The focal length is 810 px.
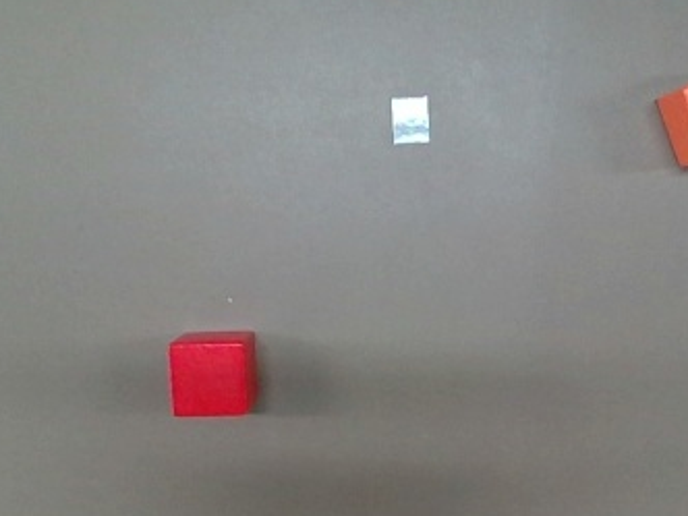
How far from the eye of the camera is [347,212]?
0.55 meters

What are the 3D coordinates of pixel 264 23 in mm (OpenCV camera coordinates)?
(-52, -152, 547)

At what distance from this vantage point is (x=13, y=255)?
562mm

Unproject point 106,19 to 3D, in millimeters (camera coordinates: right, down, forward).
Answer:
(-155, -155, 550)

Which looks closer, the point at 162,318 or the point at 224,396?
the point at 224,396

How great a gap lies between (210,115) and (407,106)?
0.13m

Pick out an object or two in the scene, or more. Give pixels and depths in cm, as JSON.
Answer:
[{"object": "red cube", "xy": [214, 374], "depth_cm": 51.1}]

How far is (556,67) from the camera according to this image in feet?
1.78

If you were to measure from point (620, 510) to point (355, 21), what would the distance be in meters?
0.39

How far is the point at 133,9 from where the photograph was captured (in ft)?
1.80

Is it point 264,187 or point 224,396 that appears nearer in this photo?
point 224,396

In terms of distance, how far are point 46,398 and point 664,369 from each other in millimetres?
437

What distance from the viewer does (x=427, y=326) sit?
0.56m

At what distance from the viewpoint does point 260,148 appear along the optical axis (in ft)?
1.81

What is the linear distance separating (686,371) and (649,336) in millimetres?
38

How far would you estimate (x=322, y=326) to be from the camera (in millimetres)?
559

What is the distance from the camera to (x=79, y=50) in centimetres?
55.2

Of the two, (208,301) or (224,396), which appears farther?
(208,301)
